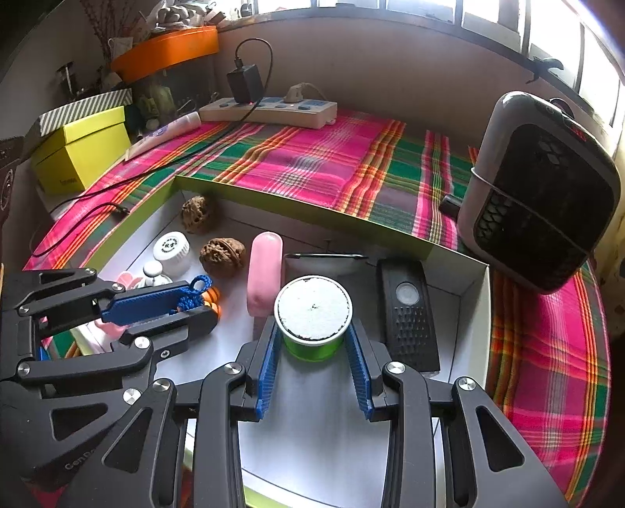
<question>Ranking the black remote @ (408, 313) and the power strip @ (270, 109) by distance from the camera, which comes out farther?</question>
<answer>the power strip</answer>
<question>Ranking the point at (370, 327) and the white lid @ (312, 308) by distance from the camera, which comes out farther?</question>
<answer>the point at (370, 327)</answer>
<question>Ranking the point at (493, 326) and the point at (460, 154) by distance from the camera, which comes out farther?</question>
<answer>the point at (460, 154)</answer>
